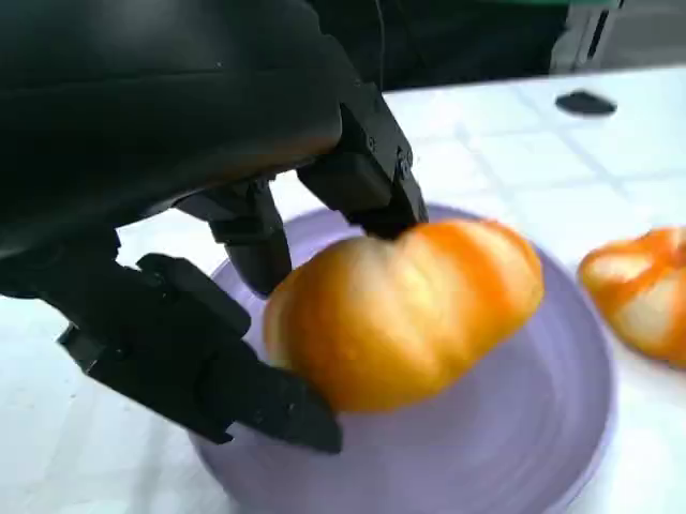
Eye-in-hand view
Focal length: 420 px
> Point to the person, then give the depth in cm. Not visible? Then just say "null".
null
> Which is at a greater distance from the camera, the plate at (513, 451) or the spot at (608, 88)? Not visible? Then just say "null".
the spot at (608, 88)
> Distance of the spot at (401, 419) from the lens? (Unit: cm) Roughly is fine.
~19 cm
